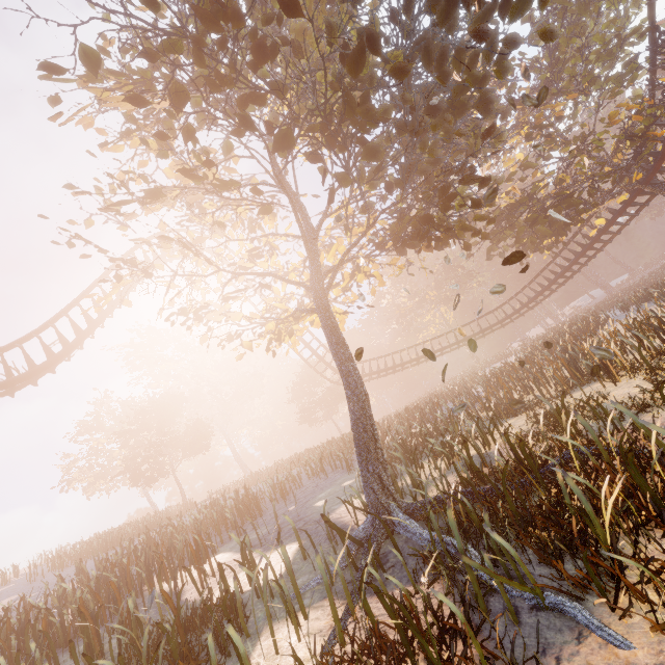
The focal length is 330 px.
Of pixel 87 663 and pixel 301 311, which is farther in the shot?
pixel 301 311

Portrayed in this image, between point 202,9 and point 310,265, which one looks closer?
point 202,9

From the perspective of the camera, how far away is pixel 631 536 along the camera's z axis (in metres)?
3.50

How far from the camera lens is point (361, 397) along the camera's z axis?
22.8ft

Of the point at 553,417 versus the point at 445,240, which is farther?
the point at 445,240

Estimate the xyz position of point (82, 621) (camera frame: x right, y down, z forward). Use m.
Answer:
(-4.90, 5.67, 6.52)

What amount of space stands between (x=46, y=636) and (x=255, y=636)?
486 centimetres

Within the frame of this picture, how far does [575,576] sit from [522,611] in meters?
0.62

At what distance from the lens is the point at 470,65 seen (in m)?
6.11

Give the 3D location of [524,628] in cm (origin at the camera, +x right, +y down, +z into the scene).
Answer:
(174, 268, 302)

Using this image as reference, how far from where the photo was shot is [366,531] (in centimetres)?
606

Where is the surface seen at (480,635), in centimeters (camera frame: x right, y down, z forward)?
(141, 288, 316)

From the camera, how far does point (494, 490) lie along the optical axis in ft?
18.5

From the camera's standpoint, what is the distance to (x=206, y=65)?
17.5ft

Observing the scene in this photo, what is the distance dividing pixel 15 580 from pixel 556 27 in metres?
40.9

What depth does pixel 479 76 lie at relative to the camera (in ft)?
20.1

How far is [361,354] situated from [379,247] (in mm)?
5391

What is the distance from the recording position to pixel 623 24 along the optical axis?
58.2 ft

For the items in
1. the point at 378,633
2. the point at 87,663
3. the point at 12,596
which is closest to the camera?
the point at 378,633

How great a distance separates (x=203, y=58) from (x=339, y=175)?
9.35ft

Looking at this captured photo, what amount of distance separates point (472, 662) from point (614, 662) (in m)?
0.98

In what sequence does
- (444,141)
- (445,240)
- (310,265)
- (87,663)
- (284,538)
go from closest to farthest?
(87,663) < (444,141) < (310,265) < (284,538) < (445,240)

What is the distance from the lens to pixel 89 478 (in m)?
38.4
